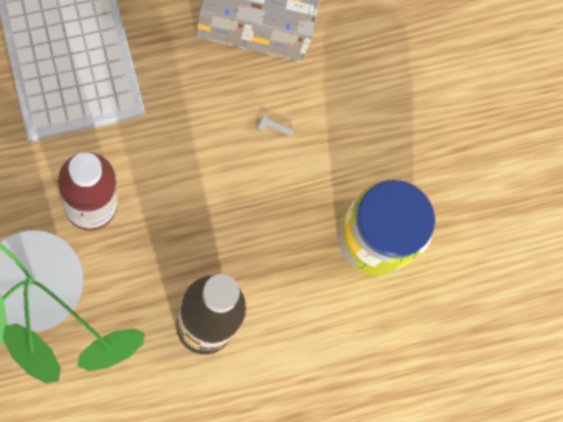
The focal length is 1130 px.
more distant of the bottle at (210, 314) / pixel (110, 52): pixel (110, 52)
the box at (259, 7) ↔ the bottle at (210, 314) distance: 0.36 m
lens-to-pixel (206, 22) distance: 1.21 m
depth reading for the jar at (386, 228): 1.13 m
depth to the box at (259, 7): 1.19 m
pixel (308, 26) range from camera: 1.19 m
distance camera to pixel (29, 23): 1.21 m
pixel (244, 413) camera range: 1.17 m
